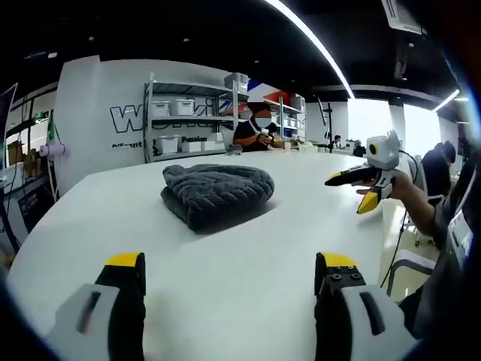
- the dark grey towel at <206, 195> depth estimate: 8.9 in.
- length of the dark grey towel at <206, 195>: 8.1 in.
